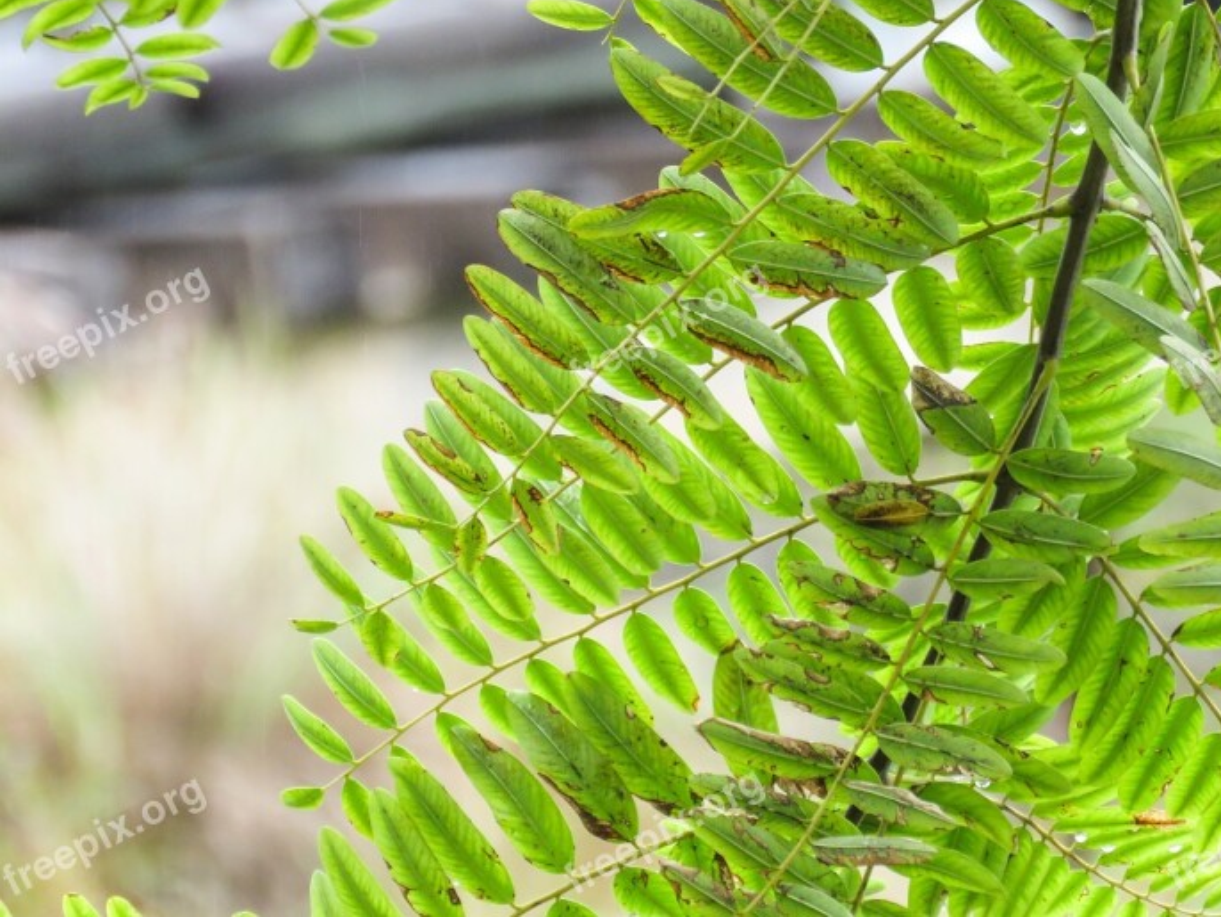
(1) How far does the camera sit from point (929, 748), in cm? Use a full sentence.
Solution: From the viewpoint of this photo, point (929, 748) is 33.6 cm away.
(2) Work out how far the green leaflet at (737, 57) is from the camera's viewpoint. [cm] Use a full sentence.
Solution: The green leaflet at (737, 57) has a depth from the camera of 34.6 cm.
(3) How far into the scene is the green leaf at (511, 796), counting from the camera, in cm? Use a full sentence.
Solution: The green leaf at (511, 796) appears at a camera distance of 35.6 cm.
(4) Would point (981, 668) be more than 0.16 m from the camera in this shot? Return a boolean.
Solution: true
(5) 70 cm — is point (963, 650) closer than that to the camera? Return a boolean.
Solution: true
